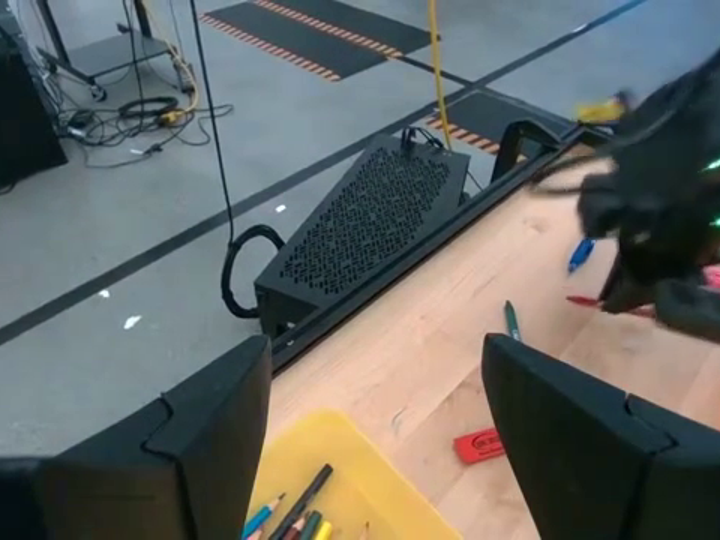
Prompt: From the camera's perspective on the wrist, up or down to point at the yellow bin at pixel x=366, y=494?
Response: Down

Prompt: Operator check: the red eraser at pixel x=479, y=447 left or right of TCP?
Response: Right

Prompt: Please estimate how far the yellow bin lies ahead of the gripper tips along its pointing axis. Use m. A rough figure will do.
Response: 0.18m

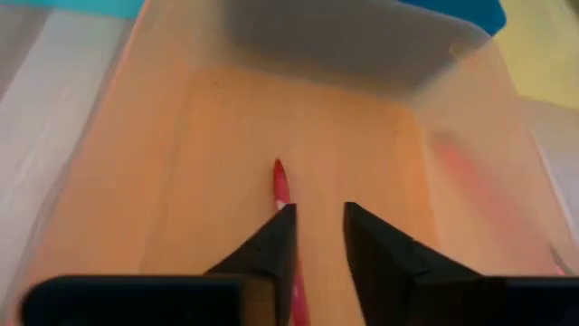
Prompt: From the camera's perspective on the wrist, up or down to point at the pink pencil at pixel x=300, y=312?
Response: Down

Prompt: Please estimate how far the pink pencil at pixel x=300, y=312 lies ahead of the gripper tips along its pointing axis. Use m. A rough figure will do.
Response: 0.01m

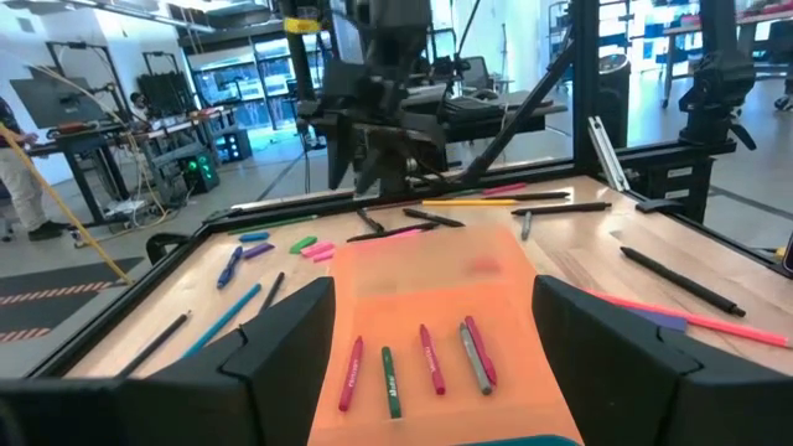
Prompt: From the camera's perspective on the wrist, up or down to point at the pink pencil at pixel x=770, y=338?
Response: Down

Prompt: Please estimate how far the pink pencil at pixel x=770, y=338 lies ahead of the gripper tips along its pointing axis. Use m. A rough figure will do.
Response: 0.17m

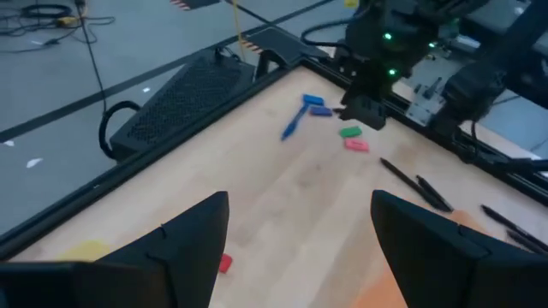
Prompt: From the camera's perspective on the wrist, up or down to point at the red eraser at pixel x=229, y=259?
Response: Down

Prompt: Please estimate how far the red eraser at pixel x=229, y=259 lies ahead of the gripper tips along its pointing axis. Use m. A rough figure will do.
Response: 0.19m

